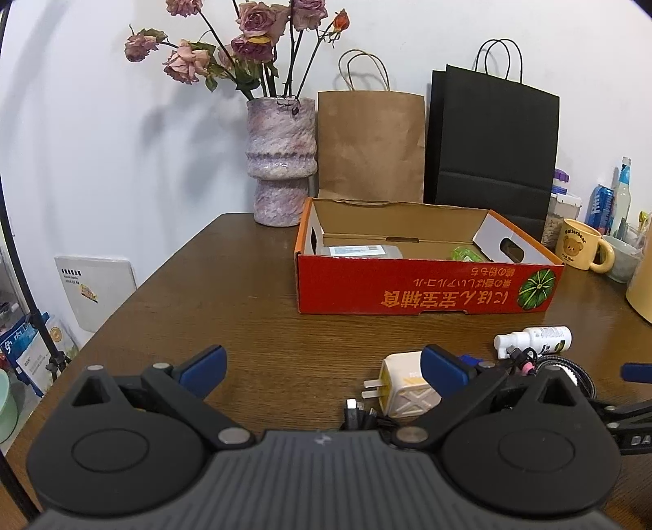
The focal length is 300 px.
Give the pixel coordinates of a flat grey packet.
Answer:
(359, 252)

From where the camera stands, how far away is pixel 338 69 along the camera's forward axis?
1.697 feet

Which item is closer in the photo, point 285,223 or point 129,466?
point 129,466

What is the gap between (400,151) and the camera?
52.3 centimetres

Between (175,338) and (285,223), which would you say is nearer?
(175,338)

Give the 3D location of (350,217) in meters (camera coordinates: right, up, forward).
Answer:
(0.043, 0.092, 0.504)

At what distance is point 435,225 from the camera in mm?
507

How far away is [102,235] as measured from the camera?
29.28 inches

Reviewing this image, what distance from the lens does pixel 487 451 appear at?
0.160 ft

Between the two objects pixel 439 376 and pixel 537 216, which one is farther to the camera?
pixel 537 216

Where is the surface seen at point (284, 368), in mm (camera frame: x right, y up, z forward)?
(-35, -83, 254)

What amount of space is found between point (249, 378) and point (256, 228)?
36.9 centimetres

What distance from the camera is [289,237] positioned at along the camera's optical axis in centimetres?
52.5

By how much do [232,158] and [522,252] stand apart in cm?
59.7

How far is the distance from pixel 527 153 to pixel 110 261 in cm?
111.0

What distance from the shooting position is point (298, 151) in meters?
0.498

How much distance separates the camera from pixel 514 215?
19.82 inches

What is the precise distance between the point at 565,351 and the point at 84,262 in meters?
1.206
